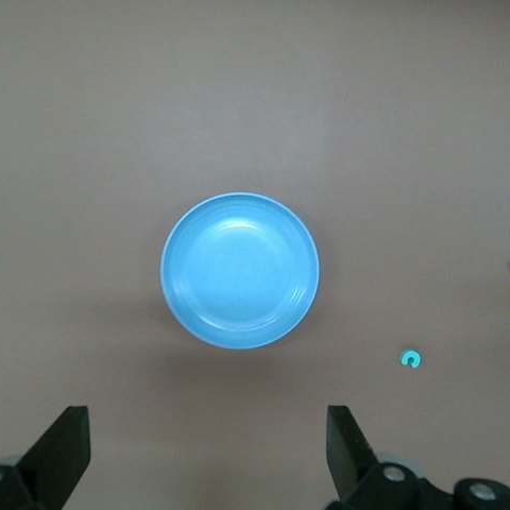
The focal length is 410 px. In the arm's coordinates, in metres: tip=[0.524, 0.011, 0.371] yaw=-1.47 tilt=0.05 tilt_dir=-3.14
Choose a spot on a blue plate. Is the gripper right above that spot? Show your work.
Blue plate: pixel (239, 262)
Spot straight below the gripper: (228, 266)
Gap right in the picture ≈ 0.014 m
Gap up in the picture ≈ 0.005 m
Picture right, in the arm's axes = (cos(yaw), sin(yaw)) = (cos(-1.47), sin(-1.47)) = (0.101, -0.995)
Picture up, in the arm's axes = (-sin(yaw), cos(yaw)) = (0.995, 0.101)
Move = gap right × picture right + gap up × picture up = 0.014 × (0.101, -0.995) + 0.005 × (0.995, 0.101) = (0.006, -0.013) m
New position = tip + move = (0.524, 0.011) + (0.006, -0.013) = (0.530, -0.002) m
Distance to move = √(0.006² + (-0.013)²) = 0.014 m
Lined up (within 0.02 m)? 0.014 < 0.02, so yes
